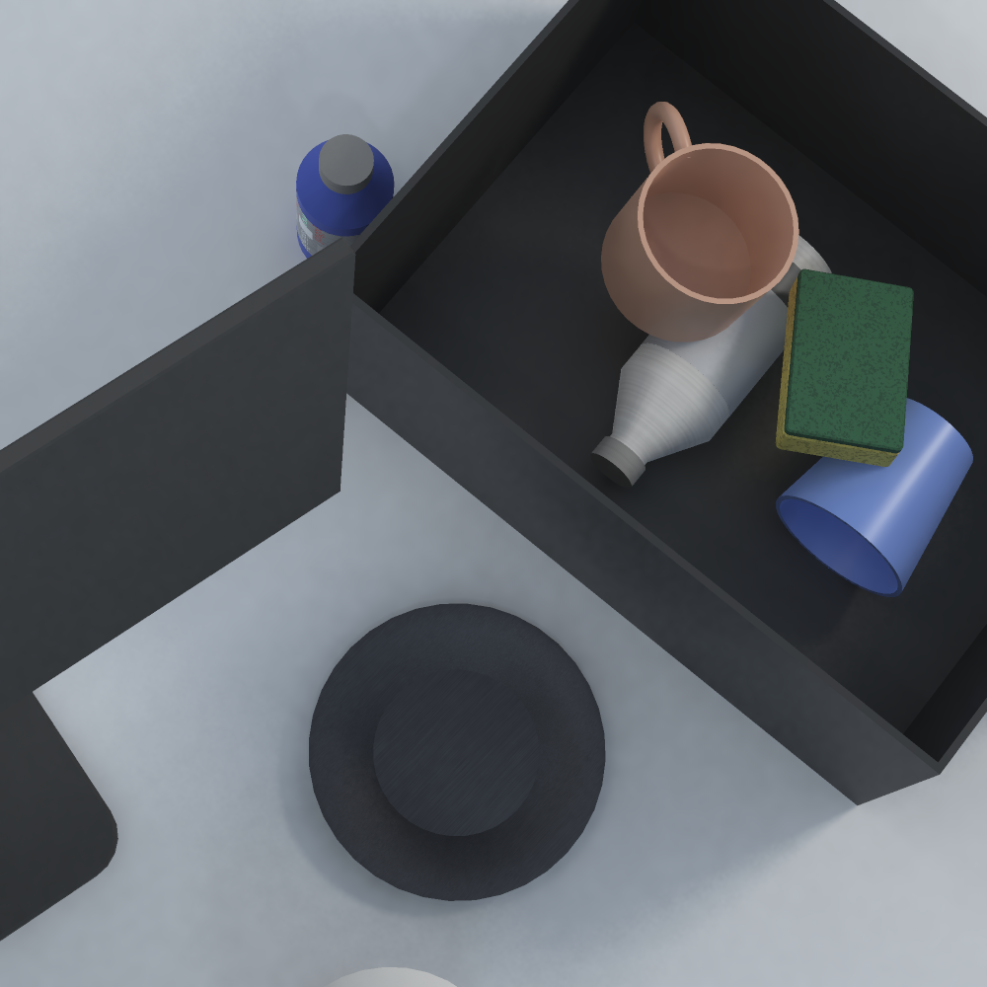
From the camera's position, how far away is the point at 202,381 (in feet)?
2.652

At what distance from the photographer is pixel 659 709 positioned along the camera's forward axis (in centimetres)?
127.0

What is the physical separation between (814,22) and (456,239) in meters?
0.249

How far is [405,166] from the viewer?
1.333m

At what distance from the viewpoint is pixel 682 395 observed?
48.94 inches

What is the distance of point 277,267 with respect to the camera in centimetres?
131.2

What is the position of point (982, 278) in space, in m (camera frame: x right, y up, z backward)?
(0.293, 0.129, -1.326)

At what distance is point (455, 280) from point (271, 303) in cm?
54.3

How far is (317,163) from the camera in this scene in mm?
1227

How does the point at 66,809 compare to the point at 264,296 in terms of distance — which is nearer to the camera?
the point at 264,296

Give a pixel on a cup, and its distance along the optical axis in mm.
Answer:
(879, 504), 1218 mm

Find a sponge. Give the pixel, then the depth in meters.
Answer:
[845,368], 1.217 meters

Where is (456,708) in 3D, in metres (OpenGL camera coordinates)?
(-0.021, -0.122, -1.257)

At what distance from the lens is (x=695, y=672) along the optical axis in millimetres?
1272

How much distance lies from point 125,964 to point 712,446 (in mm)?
447

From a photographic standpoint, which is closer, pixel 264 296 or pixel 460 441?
pixel 264 296

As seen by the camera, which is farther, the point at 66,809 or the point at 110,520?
the point at 66,809

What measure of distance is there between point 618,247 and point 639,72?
0.633 ft

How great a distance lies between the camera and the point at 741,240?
126.1cm
